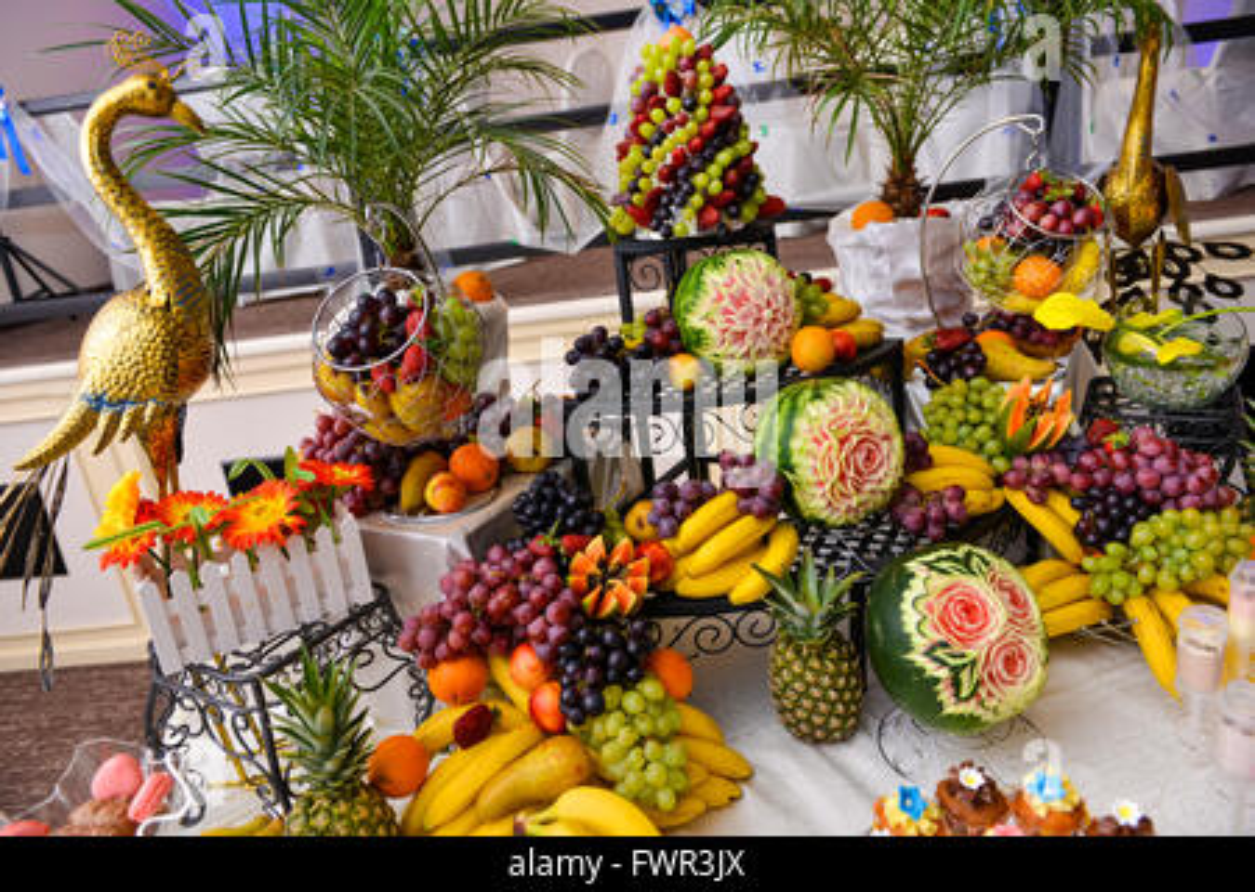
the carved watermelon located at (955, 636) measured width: 0.8 feet
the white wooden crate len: 1.0 feet
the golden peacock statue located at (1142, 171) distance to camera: 7.7 feet
